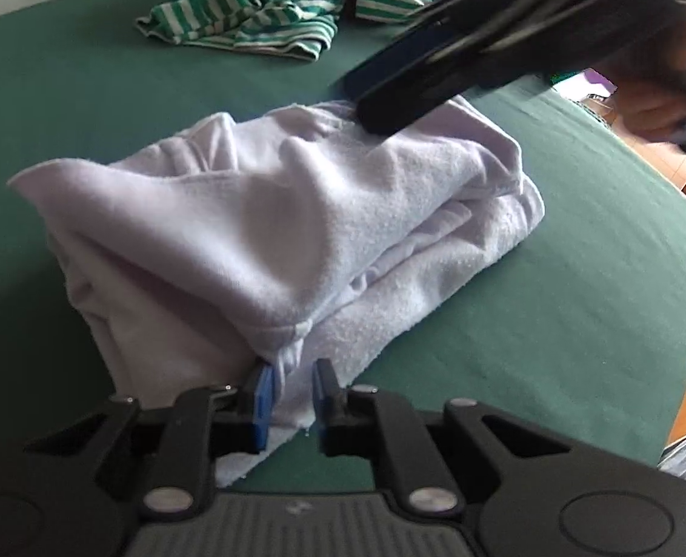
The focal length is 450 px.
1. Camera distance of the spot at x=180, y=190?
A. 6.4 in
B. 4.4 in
A
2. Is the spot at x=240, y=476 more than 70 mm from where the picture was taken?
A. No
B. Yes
B
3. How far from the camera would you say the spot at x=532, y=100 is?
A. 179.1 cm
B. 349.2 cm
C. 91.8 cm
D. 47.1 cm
D
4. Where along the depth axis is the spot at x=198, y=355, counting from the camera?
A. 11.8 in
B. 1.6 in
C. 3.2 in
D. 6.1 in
D
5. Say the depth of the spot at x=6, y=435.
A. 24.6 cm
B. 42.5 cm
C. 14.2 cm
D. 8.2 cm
C
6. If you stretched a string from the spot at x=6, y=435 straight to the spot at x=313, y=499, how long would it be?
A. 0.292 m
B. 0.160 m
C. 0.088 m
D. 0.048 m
B
